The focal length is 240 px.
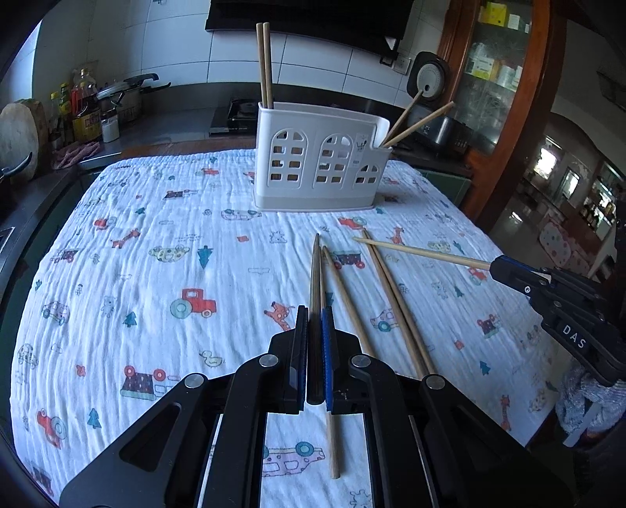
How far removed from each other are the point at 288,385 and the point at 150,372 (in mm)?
157

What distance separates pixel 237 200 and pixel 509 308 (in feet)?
1.462

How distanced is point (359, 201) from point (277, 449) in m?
0.340

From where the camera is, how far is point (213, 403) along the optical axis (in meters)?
0.059

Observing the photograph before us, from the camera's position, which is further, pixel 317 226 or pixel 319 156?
pixel 317 226

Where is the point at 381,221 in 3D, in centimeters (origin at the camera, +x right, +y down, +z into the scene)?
(10.3, -4.9, 36.6)

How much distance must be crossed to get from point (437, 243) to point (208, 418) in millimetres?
376

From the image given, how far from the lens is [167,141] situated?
1.704 feet

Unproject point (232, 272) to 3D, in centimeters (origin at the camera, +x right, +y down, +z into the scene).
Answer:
(-8.7, 2.0, 24.0)

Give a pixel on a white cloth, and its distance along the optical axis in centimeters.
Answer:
[157, 274], 21.5 centimeters

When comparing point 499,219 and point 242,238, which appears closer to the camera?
point 242,238

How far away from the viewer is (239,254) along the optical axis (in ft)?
0.846

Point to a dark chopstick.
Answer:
(315, 281)

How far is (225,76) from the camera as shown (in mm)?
804

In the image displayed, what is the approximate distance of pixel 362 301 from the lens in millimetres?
242

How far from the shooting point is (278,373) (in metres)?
0.073

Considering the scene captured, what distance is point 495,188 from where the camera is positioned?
0.868 meters

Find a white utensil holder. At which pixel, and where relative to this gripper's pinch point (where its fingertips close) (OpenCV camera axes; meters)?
[319, 156], offset (0.005, -0.157, 0.160)

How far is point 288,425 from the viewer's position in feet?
0.473
